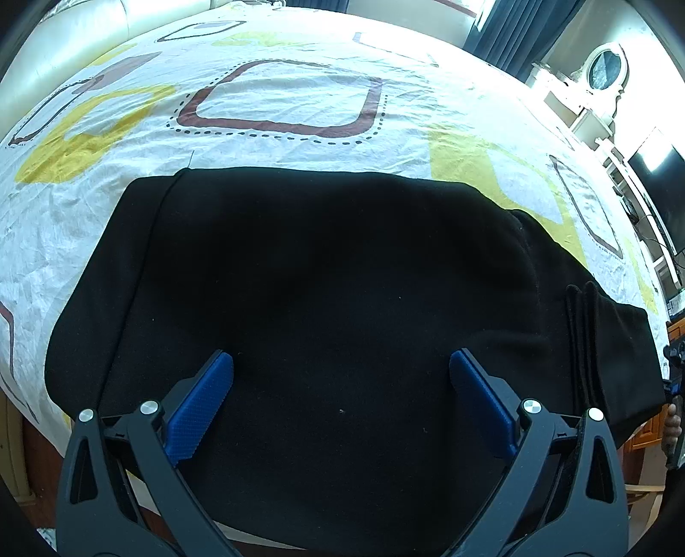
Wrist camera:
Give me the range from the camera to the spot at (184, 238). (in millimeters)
126 mm
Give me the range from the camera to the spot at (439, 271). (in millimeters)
153 mm
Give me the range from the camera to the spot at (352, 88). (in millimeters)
275 mm
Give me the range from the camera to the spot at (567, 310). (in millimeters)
165 mm
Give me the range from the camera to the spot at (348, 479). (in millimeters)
93 mm
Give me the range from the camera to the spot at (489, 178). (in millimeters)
238 mm
